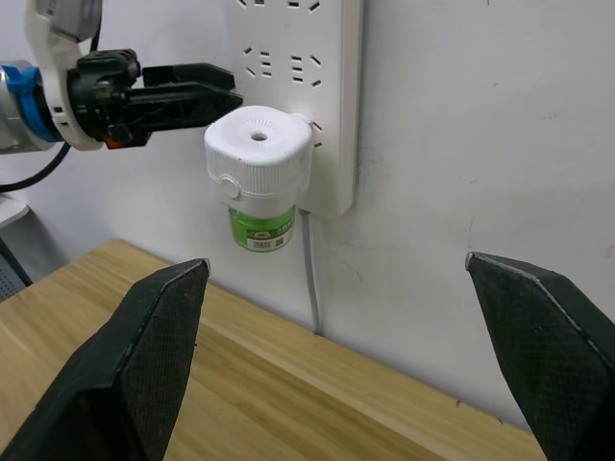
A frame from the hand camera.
Comparing the surface at (x=163, y=416) and the surface at (x=384, y=38), the more distant object is the surface at (x=384, y=38).
Relative to the camera, the surface at (x=449, y=437) sits at a depth of 30.8 cm.
In camera coordinates, the surface at (x=78, y=34) has a depth of 22.1 cm.
